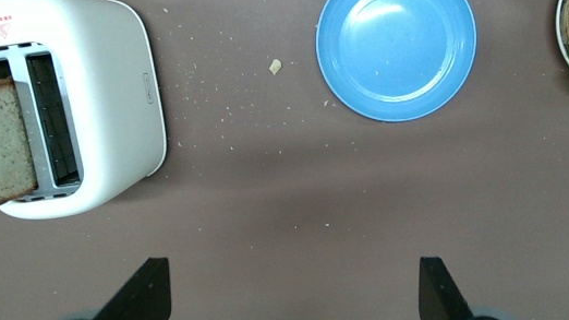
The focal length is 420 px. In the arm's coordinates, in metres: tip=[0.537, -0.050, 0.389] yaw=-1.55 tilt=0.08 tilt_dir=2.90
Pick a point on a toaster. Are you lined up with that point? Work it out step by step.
Toaster: pixel (75, 52)
Where the gripper would land: (321, 104)
Offset right in the image: about -0.224 m
Offset up in the image: about 0.079 m
Image right, in the arm's axes = (cos(yaw), sin(yaw)) = (cos(-1.55), sin(-1.55)) = (0.021, -1.000)
Image up, in the arm's axes = (-sin(yaw), cos(yaw)) = (1.000, 0.021)
Move = offset right * image right + offset up * image up = -0.224 * (0.021, -1.000) + 0.079 * (1.000, 0.021) = (0.074, 0.226) m
Target = tip + move = (0.537, -0.050) + (0.074, 0.226) = (0.611, 0.176) m
Distance to move = sqrt(0.074^2 + 0.226^2) = 0.238 m
Lined up (within 0.02 m)? 0.238 >= 0.02, so no
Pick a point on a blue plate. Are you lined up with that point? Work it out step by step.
Blue plate: pixel (396, 30)
Where the gripper would land: (321, 104)
Offset right in the image: about 0.097 m
Offset up in the image: about 0.095 m
Image right, in the arm's axes = (cos(yaw), sin(yaw)) = (cos(-1.55), sin(-1.55)) = (0.021, -1.000)
Image up, in the arm's axes = (-sin(yaw), cos(yaw)) = (1.000, 0.021)
Move = offset right * image right + offset up * image up = 0.097 * (0.021, -1.000) + 0.095 * (1.000, 0.021) = (0.097, -0.095) m
Target = tip + move = (0.537, -0.050) + (0.097, -0.095) = (0.634, -0.145) m
Distance to move = sqrt(0.097^2 + (-0.095)^2) = 0.136 m
Lined up (within 0.02 m)? 0.136 >= 0.02, so no
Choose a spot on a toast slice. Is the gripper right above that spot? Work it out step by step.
Toast slice: pixel (3, 175)
Where the gripper would land: (321, 104)
Offset right in the image: about -0.282 m
Offset up in the image: about -0.028 m
Image right, in the arm's axes = (cos(yaw), sin(yaw)) = (cos(-1.55), sin(-1.55)) = (0.021, -1.000)
Image up, in the arm's axes = (-sin(yaw), cos(yaw)) = (1.000, 0.021)
Move = offset right * image right + offset up * image up = -0.282 * (0.021, -1.000) + (-0.028) * (1.000, 0.021) = (-0.034, 0.281) m
Target = tip + move = (0.537, -0.050) + (-0.034, 0.281) = (0.503, 0.231) m
Distance to move = sqrt((-0.034)^2 + 0.281^2) = 0.283 m
Lined up (within 0.02 m)? 0.283 >= 0.02, so no
